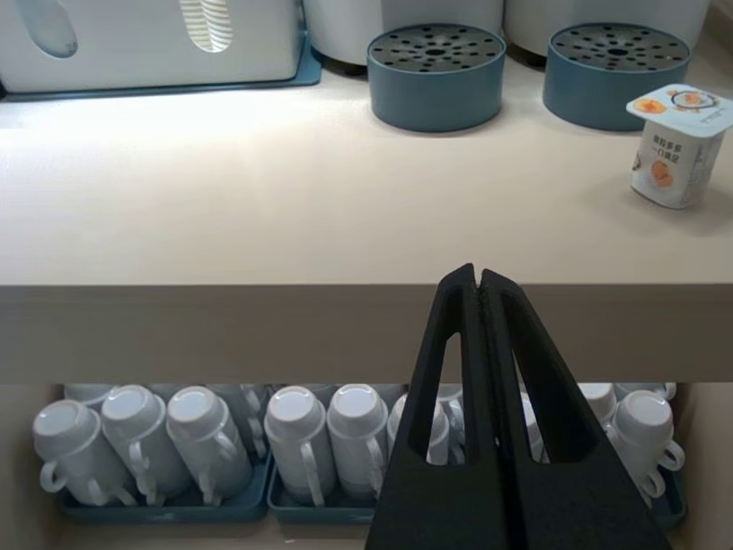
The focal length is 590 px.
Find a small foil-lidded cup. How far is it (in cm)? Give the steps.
Location: (688, 115)
Endpoints: (638, 193), (701, 90)
Size in the image = √((701 − 638)² + (193 − 90)²) = 121 px
Physical size ≈ 7.9 cm
Distance from the camera = focal length × physical size ÷ size in the image = 590 × 7.9 ÷ 121 = 38.5 cm
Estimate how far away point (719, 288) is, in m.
0.35
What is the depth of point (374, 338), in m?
0.39
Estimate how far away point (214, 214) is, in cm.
41.1
